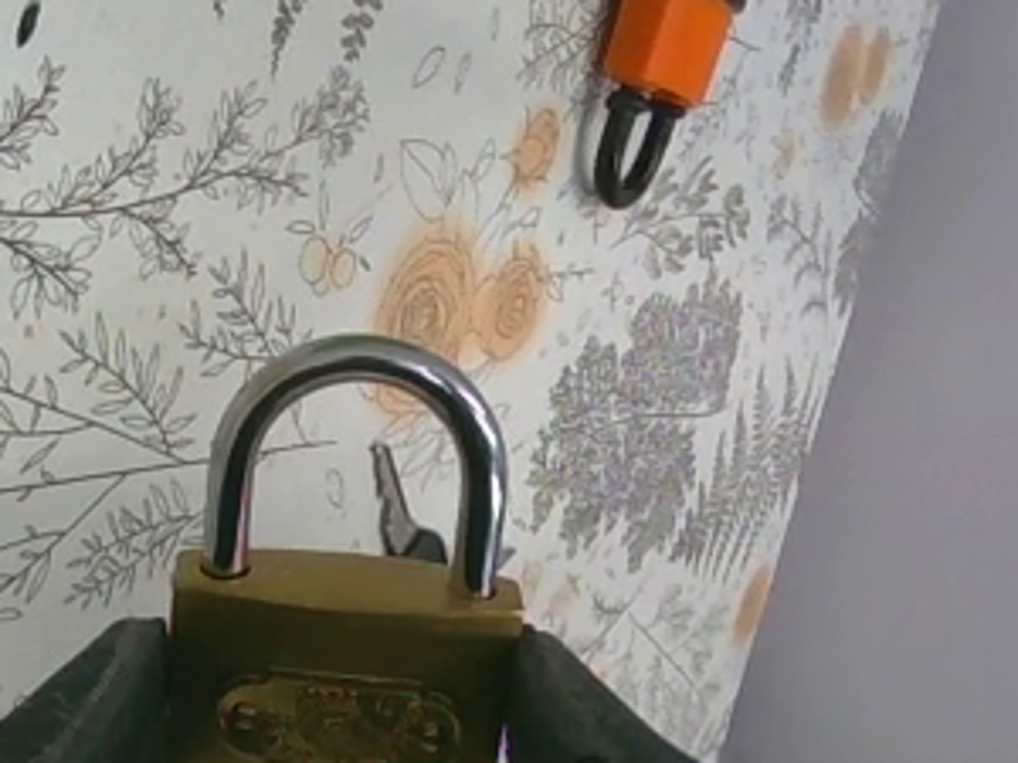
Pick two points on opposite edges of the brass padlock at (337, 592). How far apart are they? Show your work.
True span ≈ 3.6 cm
Endpoints: (174, 584), (519, 601)
Span in the image = √((519 - 174)² + (601 - 584)²) = 345 px
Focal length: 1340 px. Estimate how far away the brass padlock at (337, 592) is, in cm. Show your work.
Depth = focal length · true span / span in the image = 1340 · 3.6 / 345 = 14.0 cm
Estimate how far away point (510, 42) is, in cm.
29.6
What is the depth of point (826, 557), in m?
0.647
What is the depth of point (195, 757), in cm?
14.3
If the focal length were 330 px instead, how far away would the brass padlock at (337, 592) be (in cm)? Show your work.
Depth = focal length · true span / span in the image = 330 · 3.6 / 345 = 3.4 cm
